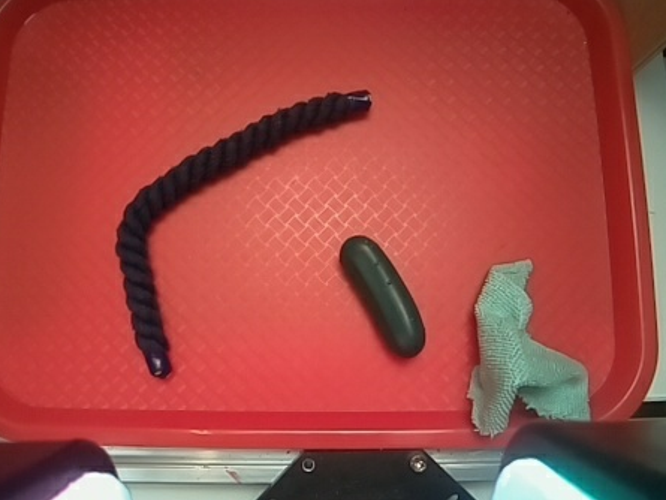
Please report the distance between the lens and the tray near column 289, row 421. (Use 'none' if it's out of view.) 273 millimeters.
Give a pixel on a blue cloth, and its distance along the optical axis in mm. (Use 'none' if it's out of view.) column 521, row 354, 259 millimeters
